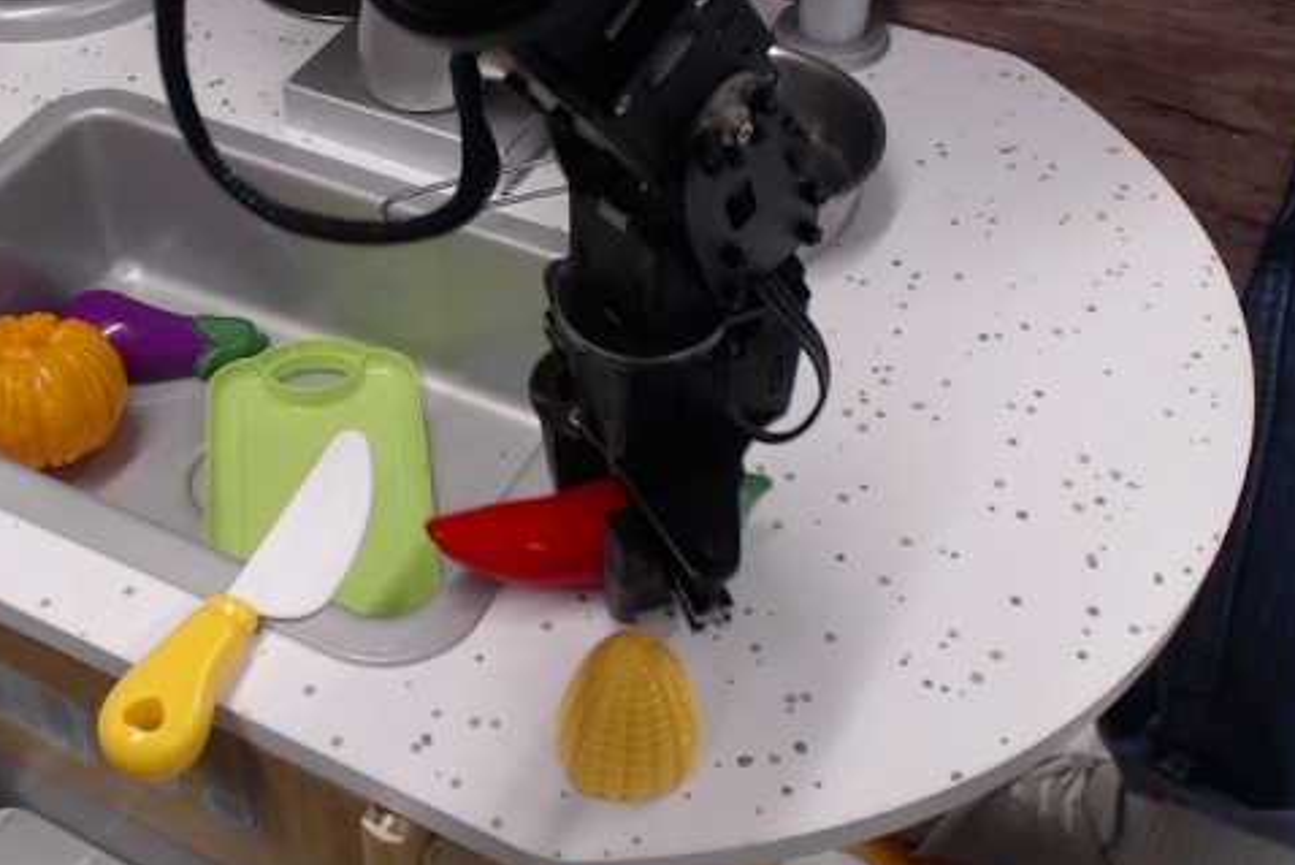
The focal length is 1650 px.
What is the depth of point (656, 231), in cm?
33.0
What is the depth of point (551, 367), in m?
0.429
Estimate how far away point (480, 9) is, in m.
0.240
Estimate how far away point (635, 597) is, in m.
0.414
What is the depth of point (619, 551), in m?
0.403
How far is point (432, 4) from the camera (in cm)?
24.9
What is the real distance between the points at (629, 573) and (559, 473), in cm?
5.7
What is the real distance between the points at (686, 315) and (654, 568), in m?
0.075
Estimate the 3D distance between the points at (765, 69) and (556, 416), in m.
0.143
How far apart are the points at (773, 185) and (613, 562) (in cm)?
12.1
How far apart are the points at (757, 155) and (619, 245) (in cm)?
3.9
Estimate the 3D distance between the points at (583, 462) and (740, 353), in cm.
8.8
